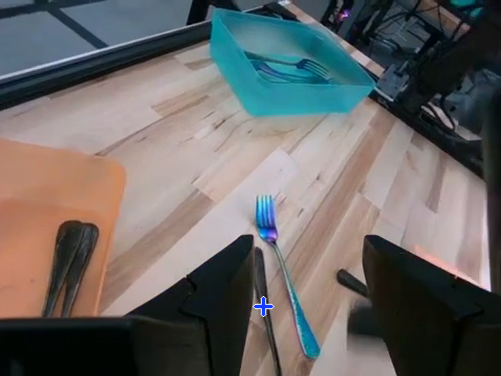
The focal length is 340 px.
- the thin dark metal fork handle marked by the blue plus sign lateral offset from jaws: Left by 2.5 centimeters.
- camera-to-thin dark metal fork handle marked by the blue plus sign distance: 33.0 centimeters.
